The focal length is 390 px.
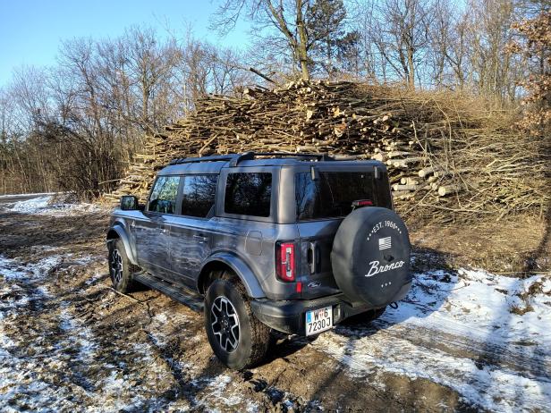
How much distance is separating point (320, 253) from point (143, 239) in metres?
2.85

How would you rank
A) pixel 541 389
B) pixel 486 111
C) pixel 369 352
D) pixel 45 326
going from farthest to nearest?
pixel 486 111, pixel 45 326, pixel 369 352, pixel 541 389

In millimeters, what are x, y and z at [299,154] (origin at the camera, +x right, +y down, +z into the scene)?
(261, -577, 4254)

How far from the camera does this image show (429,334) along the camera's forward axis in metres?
4.15

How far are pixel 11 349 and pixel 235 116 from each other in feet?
30.6

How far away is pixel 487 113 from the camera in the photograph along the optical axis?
11938 mm

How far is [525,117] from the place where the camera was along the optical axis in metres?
9.56

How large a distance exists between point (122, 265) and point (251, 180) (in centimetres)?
312

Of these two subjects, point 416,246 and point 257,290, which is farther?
point 416,246

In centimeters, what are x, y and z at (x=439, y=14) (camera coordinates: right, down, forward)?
(1125, -1315, 2644)

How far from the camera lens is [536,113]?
383 inches

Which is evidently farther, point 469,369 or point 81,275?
point 81,275

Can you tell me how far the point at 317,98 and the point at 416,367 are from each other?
786 centimetres

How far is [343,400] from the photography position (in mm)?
3039

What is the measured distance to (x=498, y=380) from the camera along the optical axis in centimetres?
323

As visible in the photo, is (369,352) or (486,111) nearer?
(369,352)

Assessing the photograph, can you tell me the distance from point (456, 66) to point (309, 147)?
1982cm

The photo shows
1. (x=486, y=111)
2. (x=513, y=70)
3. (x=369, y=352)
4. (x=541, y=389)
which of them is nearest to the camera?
(x=541, y=389)

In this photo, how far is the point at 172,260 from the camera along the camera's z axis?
4.53 meters

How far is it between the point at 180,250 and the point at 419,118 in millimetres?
8994

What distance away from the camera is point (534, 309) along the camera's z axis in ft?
15.6

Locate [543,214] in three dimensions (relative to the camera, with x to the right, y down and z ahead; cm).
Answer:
(603, 19, 868)

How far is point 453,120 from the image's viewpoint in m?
11.1
